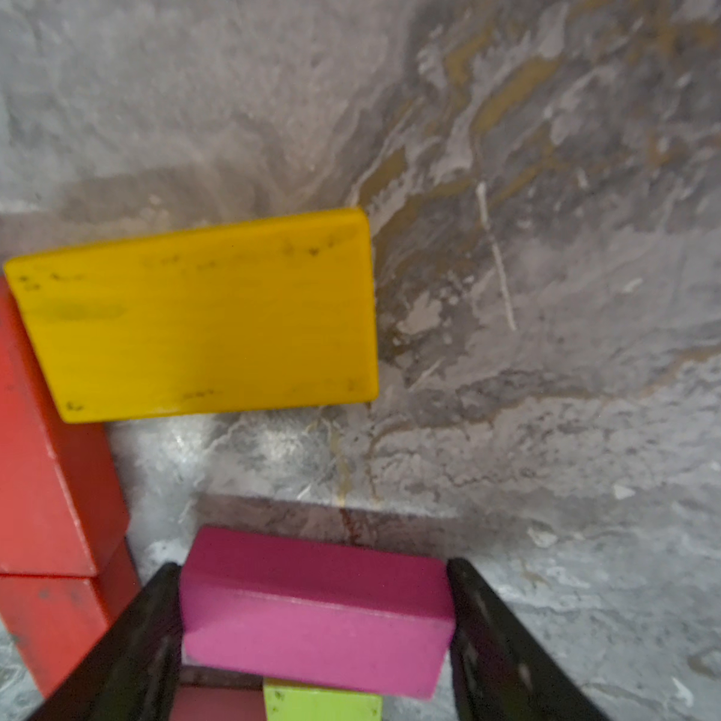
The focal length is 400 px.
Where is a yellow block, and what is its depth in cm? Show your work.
Position in the image: (222, 319)
Endpoints: (33, 345), (374, 302)
Size in pixels = √((374 − 33)² + (345 − 302)²) = 344 px
Actual size ≈ 5.9 cm
Depth = focal length × actual size ÷ size in pixels = 400 × 5.9 ÷ 344 = 6.9 cm
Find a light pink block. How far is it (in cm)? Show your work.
Position in the image: (322, 614)
Endpoints: (180, 593), (452, 633)
Size in pixels = √((452 − 180)² + (633 − 593)²) = 275 px
Actual size ≈ 5.8 cm
Depth = focal length × actual size ÷ size in pixels = 400 × 5.8 ÷ 275 = 8.4 cm
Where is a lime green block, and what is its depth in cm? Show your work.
Position in the image: (289, 694)
Endpoints: (265, 699), (382, 699)
Size in pixels = 382 − 265 = 117 px
Actual size ≈ 2.9 cm
Depth = focal length × actual size ÷ size in pixels = 400 × 2.9 ÷ 117 = 9.9 cm
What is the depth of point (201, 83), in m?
0.066
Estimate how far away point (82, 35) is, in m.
0.065
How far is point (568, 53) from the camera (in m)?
0.061
